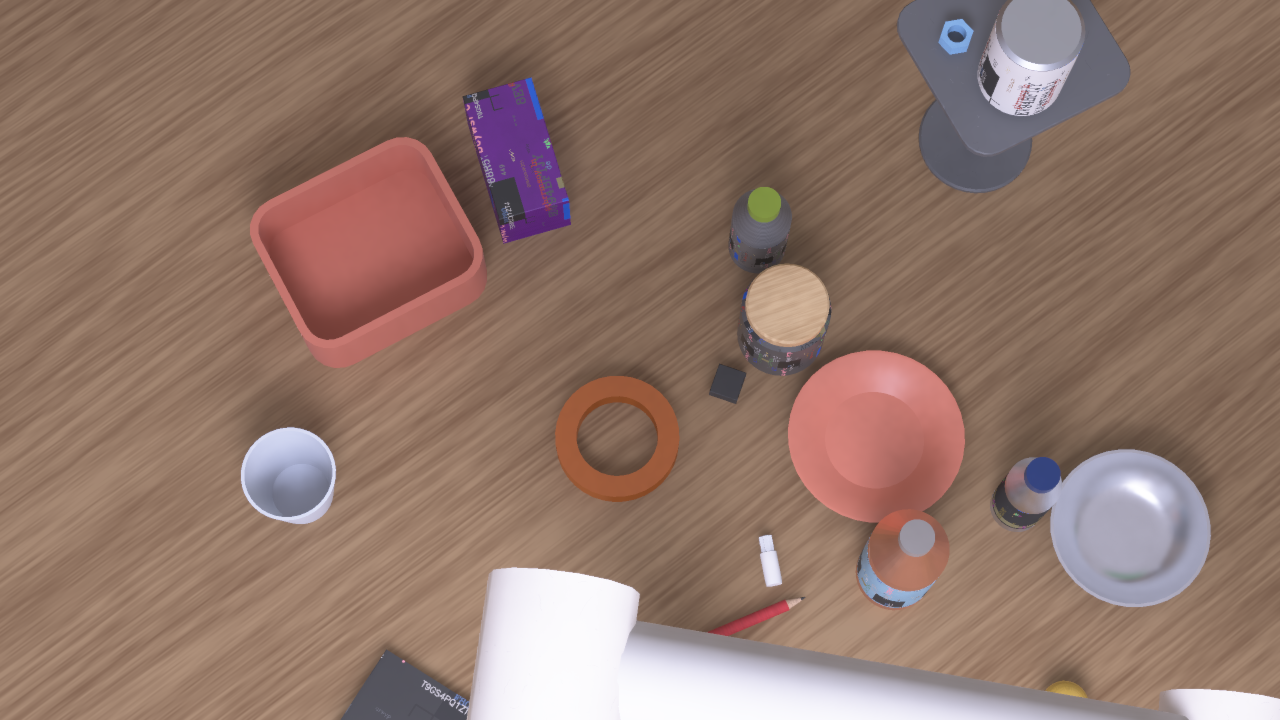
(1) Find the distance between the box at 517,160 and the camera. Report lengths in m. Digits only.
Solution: 2.10
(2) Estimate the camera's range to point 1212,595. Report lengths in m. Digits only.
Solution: 2.08
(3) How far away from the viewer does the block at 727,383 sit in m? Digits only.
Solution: 2.11
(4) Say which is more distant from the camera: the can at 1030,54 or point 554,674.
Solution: can at 1030,54
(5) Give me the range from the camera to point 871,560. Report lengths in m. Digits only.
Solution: 1.96
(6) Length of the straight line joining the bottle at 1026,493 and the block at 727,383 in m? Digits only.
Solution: 0.30
